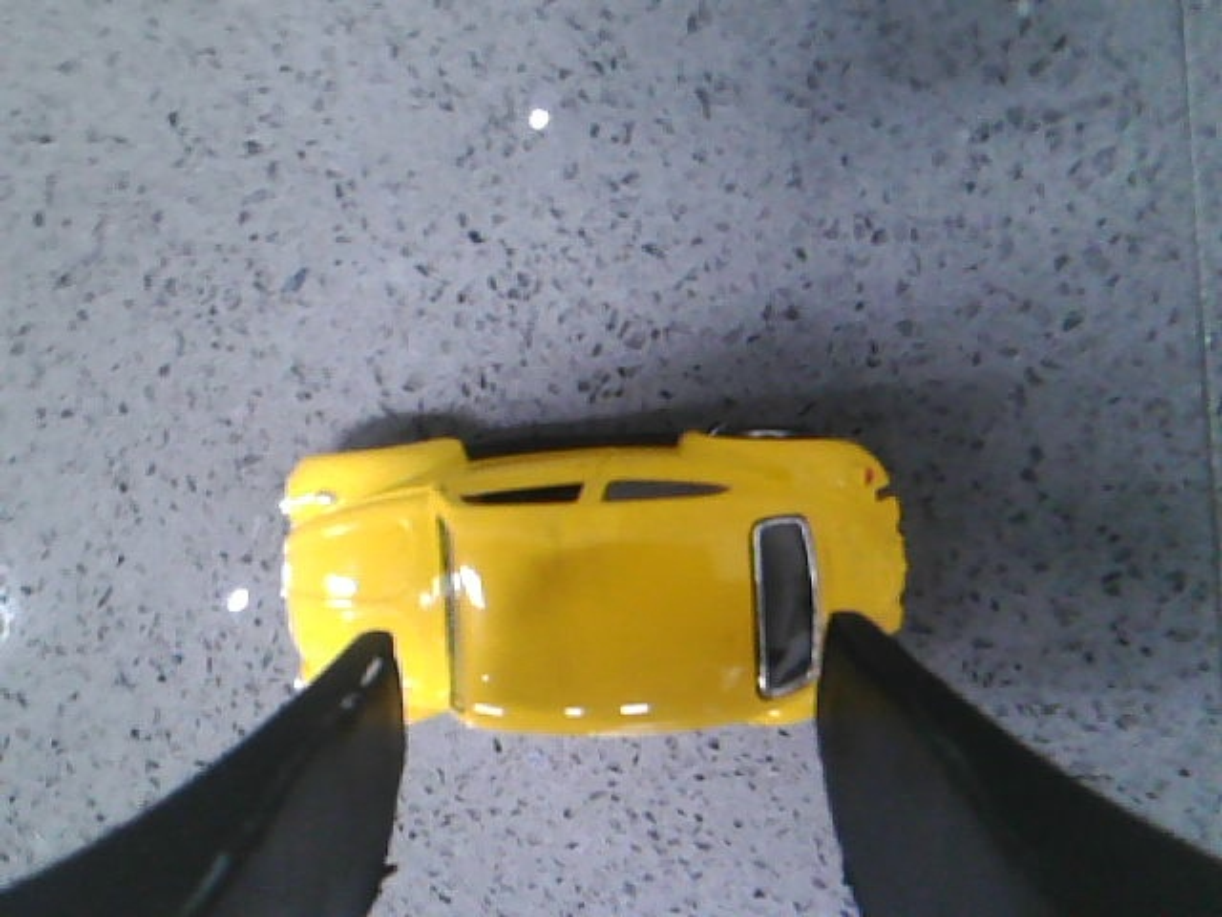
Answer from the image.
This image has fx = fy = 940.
How long is the yellow beetle at (608, 587), as best you can tell (m)?
~0.102 meters
The yellow beetle at (608, 587): how wide (m)?
~0.045 meters
distance camera the yellow beetle at (608, 587)
I need it in m.
~0.136 meters
